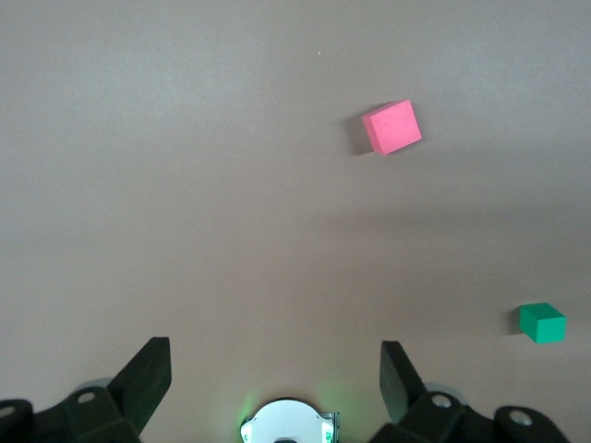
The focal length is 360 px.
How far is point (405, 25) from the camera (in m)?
0.520
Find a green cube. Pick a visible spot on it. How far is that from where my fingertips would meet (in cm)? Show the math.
Where the fingertips would meet: pixel (275, 360), depth: about 16.4 cm
Green cube: pixel (542, 322), depth: about 61.7 cm
Ahead = object depth - fingertip depth = 61.7 - 16.4 = 45.3 cm
Right of the fingertips: about 43.5 cm
Down from the fingertips: about 10.7 cm
Total distance = sqrt(ahead^2 + right^2 + down^2) = sqrt(45.3^2 + 43.5^2 + 10.7^2) = 63.7 cm
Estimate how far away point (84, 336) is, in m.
0.664
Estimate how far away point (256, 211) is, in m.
0.600
